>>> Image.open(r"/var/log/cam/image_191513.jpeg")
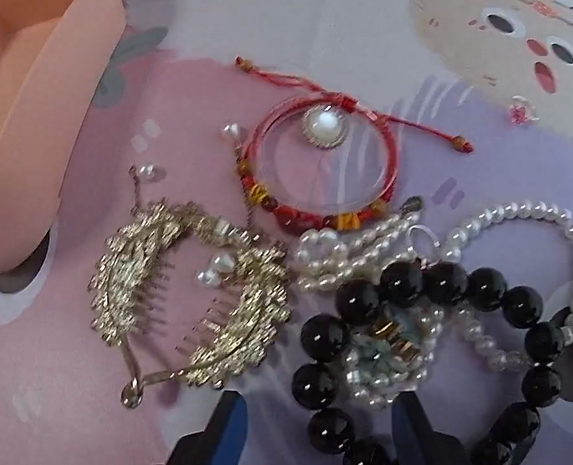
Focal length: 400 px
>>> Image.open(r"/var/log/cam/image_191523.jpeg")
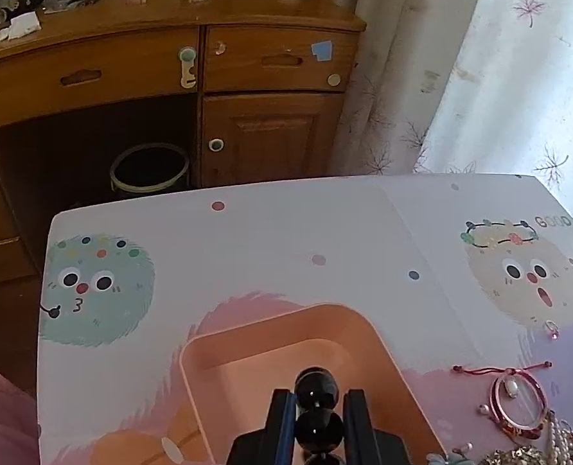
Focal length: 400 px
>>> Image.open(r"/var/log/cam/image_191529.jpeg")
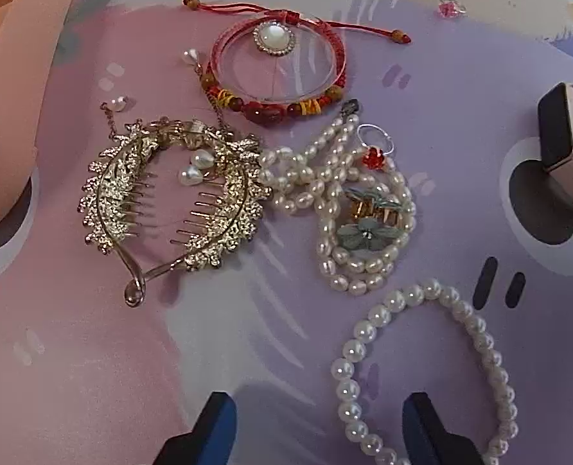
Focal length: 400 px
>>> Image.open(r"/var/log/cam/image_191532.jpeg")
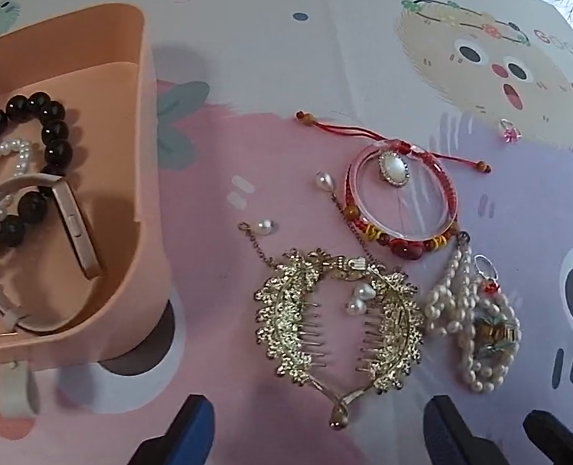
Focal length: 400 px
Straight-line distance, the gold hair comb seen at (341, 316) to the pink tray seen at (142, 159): 10.4 cm.
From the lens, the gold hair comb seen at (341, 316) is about 16.5 cm away.
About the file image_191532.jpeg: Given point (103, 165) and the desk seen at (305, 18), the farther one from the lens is the desk seen at (305, 18).
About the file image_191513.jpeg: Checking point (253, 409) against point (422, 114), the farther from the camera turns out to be point (422, 114).
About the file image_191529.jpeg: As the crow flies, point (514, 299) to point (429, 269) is 3.9 cm.
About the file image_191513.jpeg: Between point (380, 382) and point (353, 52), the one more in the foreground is point (380, 382).
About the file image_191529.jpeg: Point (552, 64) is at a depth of 17.5 cm.
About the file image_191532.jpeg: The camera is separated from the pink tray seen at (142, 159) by 14.0 cm.
